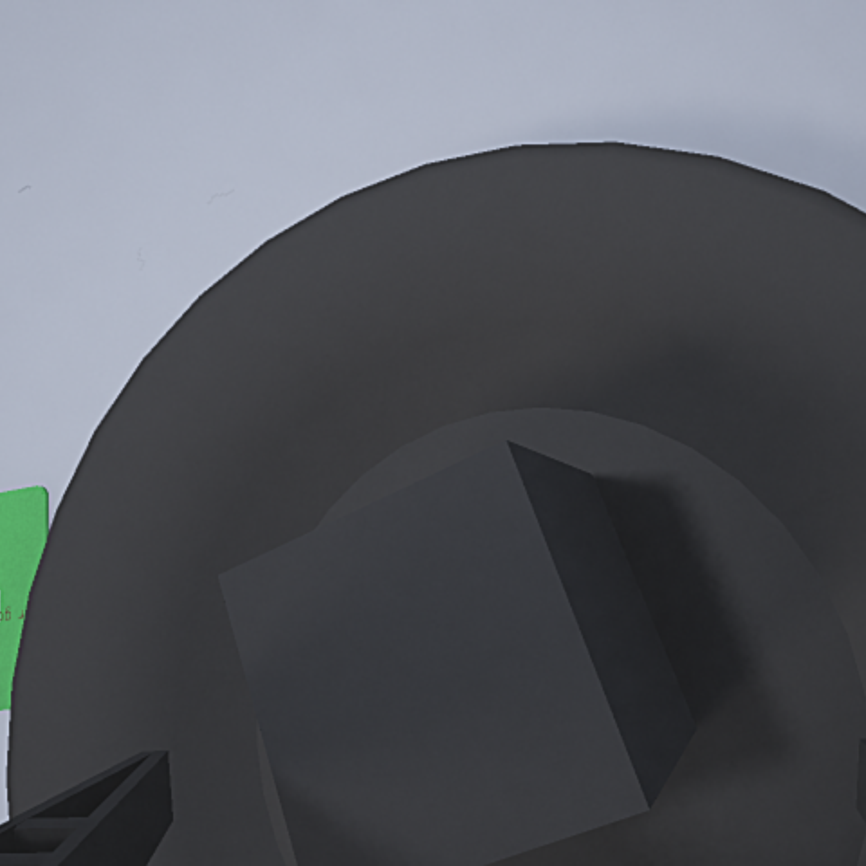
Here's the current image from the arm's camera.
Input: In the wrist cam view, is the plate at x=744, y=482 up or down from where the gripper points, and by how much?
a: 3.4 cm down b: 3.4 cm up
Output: b: 3.4 cm up
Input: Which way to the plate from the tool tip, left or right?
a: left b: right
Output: b: right
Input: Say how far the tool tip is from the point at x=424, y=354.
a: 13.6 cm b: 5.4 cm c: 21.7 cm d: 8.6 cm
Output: d: 8.6 cm
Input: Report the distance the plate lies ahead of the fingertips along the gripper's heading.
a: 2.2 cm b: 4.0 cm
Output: b: 4.0 cm
